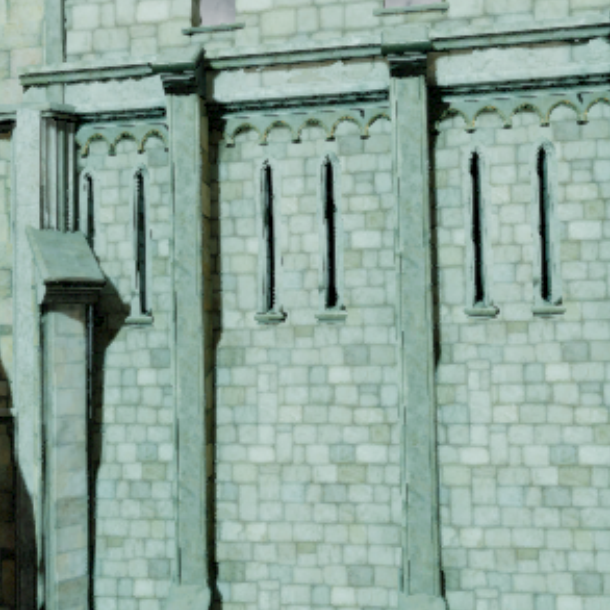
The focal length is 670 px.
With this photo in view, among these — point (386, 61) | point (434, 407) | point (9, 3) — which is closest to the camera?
point (434, 407)

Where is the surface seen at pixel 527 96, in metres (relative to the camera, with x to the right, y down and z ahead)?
(3.31, -3.09, 9.97)

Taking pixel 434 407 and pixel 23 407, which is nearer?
pixel 434 407

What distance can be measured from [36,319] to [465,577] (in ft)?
24.5

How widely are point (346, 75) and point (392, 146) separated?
1.44m

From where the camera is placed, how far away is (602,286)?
32.1 feet

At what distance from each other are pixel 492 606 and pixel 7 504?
773 cm

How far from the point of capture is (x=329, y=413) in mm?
10215

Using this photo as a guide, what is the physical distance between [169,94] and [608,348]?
7.56 meters

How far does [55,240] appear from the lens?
10.5 meters

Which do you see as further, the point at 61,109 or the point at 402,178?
the point at 61,109

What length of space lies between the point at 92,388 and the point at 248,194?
13.0 feet

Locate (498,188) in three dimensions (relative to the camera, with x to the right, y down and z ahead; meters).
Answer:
(2.90, -1.74, 10.04)

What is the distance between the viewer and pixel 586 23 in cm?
958

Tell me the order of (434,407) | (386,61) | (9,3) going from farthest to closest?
(9,3) > (386,61) > (434,407)

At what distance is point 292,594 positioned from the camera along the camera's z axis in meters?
10.00

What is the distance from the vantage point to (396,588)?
32.1 ft

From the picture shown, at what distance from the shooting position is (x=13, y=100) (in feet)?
36.2

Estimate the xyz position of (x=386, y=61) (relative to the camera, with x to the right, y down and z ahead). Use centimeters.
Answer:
(123, -369, 1014)

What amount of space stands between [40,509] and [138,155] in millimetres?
5758

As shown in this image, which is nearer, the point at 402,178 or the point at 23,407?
the point at 402,178

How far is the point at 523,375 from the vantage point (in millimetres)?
9859

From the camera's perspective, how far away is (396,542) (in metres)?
9.87
